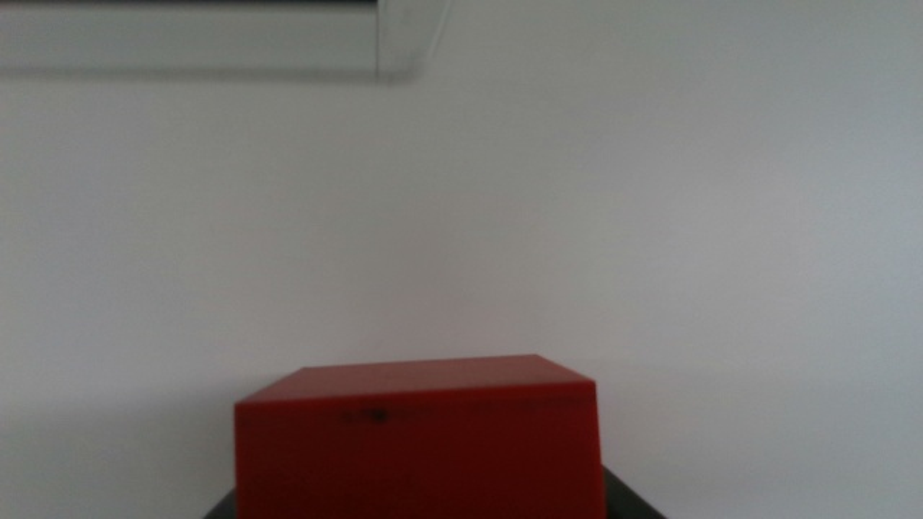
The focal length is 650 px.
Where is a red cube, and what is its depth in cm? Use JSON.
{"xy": [427, 438], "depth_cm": 10.3}
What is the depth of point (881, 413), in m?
0.15
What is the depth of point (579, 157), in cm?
15.2
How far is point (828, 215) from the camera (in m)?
0.15
